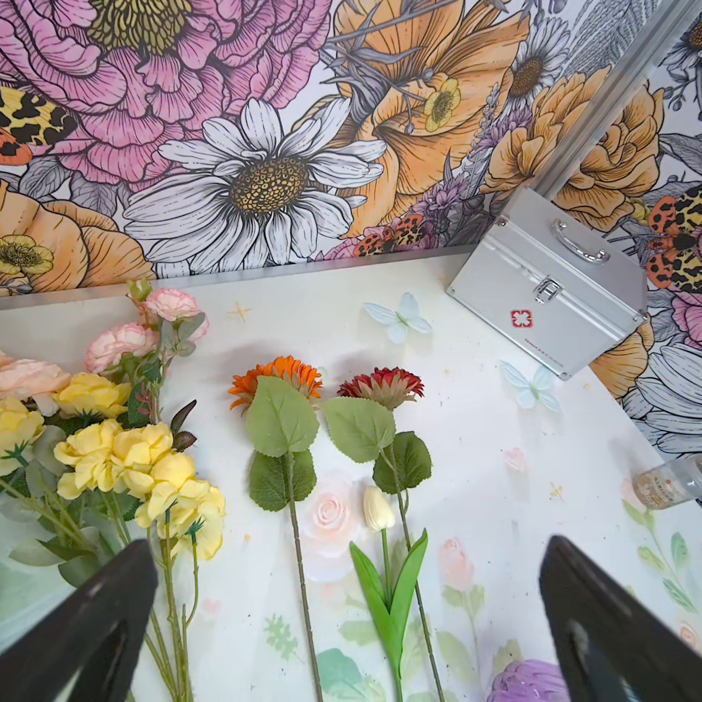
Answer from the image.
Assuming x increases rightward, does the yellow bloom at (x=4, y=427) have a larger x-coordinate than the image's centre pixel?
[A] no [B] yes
A
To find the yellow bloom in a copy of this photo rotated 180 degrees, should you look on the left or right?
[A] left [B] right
B
